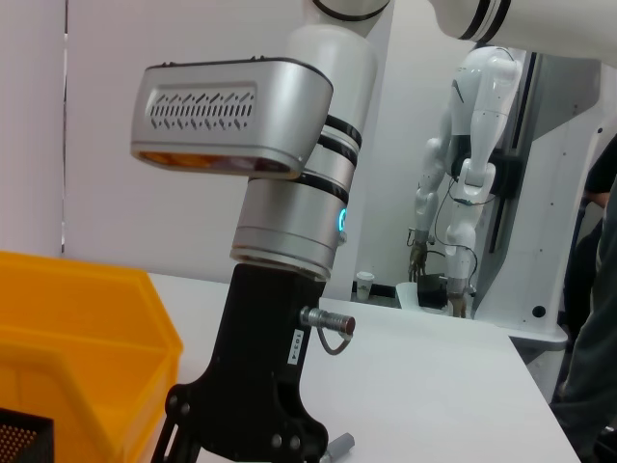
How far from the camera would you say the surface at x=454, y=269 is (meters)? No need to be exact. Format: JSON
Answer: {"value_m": 1.9}
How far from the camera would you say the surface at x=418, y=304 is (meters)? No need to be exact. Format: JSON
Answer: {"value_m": 2.2}
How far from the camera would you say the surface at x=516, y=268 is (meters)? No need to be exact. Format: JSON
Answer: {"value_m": 2.0}
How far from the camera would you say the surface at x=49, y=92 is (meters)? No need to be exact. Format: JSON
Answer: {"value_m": 0.7}
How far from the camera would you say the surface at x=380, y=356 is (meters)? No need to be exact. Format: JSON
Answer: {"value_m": 0.6}
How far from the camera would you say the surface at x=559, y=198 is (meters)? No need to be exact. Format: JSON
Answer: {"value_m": 1.9}
